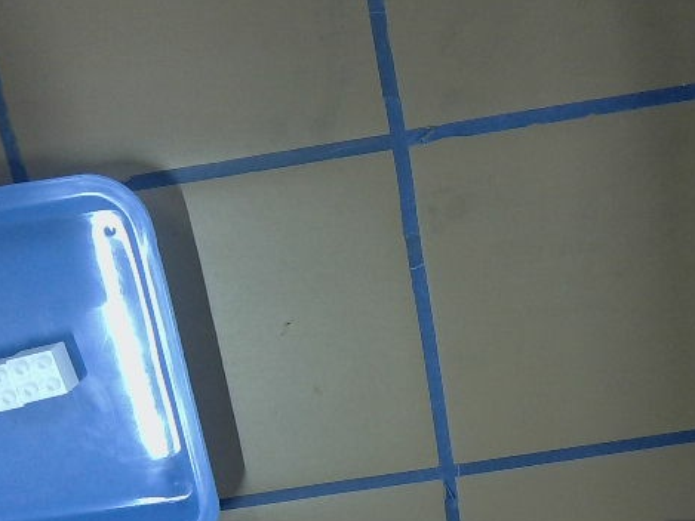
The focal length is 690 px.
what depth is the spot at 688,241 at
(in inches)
17.6 inches
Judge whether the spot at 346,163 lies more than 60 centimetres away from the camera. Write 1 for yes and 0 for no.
0
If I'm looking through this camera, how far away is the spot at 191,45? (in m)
0.438 metres
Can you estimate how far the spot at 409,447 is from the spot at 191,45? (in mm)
306 millimetres
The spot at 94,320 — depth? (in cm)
47.9 centimetres
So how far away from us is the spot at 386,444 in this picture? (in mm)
489 millimetres
